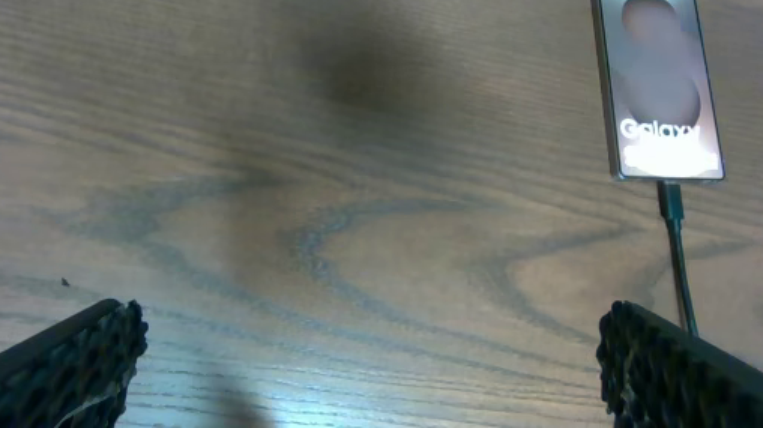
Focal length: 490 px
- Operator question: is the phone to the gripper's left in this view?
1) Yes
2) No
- 2) No
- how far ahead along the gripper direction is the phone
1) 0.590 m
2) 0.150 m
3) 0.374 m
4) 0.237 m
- 4) 0.237 m
